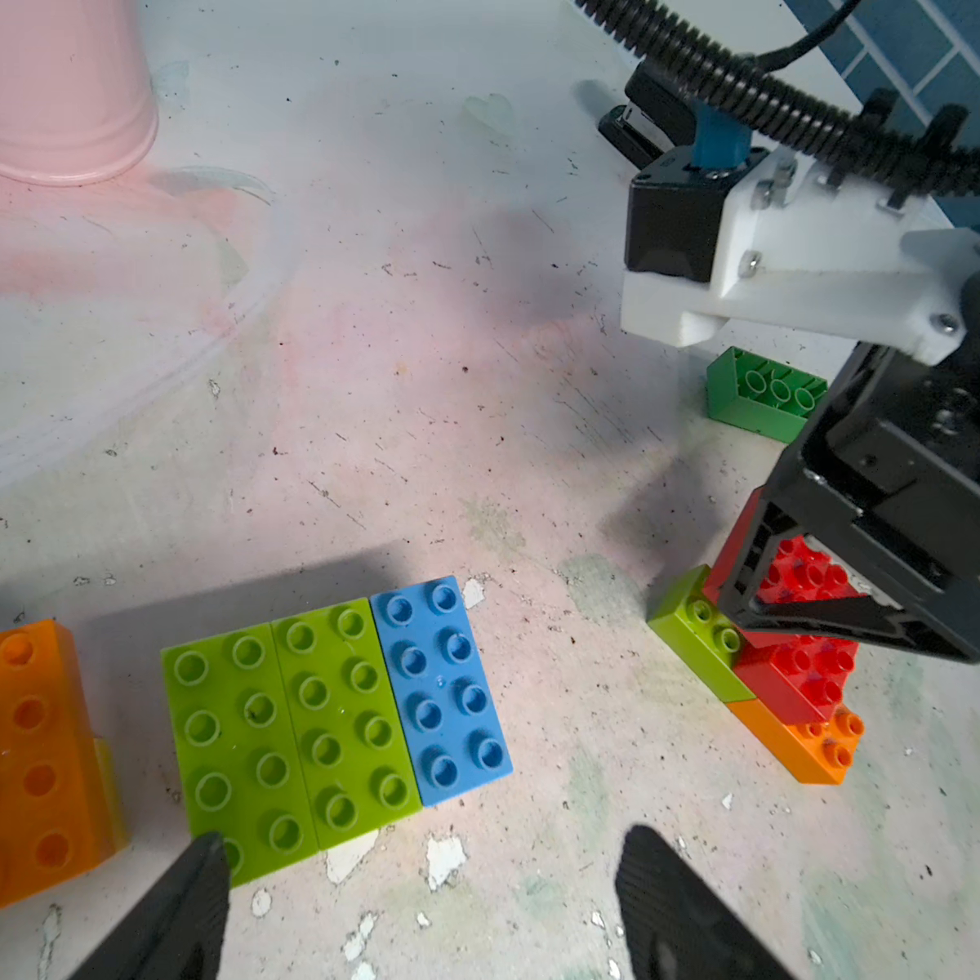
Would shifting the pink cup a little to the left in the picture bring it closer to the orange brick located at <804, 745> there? No
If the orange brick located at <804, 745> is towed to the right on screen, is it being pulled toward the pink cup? No
